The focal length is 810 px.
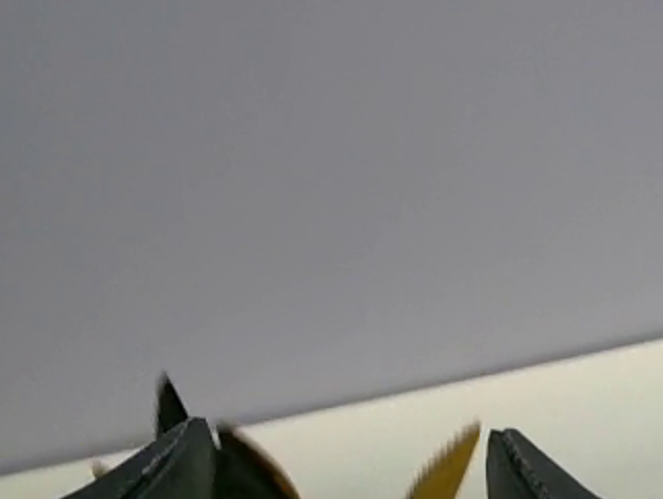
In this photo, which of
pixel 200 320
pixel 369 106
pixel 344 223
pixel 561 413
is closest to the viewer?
pixel 369 106

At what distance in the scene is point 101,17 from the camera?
0.974 feet

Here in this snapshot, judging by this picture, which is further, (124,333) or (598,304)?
(598,304)

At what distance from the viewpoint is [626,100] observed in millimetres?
350

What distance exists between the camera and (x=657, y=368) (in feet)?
1.450

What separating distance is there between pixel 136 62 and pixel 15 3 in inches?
1.71

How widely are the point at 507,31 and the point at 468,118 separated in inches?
1.54

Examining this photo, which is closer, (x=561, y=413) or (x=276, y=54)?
(x=276, y=54)

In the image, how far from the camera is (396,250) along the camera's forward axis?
386 millimetres

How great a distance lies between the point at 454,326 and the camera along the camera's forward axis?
1.398ft

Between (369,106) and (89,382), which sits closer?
(369,106)

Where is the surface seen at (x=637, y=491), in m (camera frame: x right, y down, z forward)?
(0.155, 0.122, 0.388)

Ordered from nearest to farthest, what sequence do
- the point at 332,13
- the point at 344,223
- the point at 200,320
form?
the point at 332,13
the point at 344,223
the point at 200,320

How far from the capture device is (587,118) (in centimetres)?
35.3

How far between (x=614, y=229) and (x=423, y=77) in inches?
5.43

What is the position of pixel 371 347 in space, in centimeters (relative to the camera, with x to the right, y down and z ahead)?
(2.2, 5.2, 42.6)

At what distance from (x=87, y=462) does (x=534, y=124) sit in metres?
0.297

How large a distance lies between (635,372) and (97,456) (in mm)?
306

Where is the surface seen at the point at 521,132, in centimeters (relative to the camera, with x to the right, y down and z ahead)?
(8.3, -5.0, 35.3)

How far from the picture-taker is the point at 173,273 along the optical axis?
375 millimetres

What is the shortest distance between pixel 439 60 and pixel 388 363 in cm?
17.6

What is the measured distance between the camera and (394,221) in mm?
375

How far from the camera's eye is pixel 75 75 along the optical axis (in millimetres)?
309
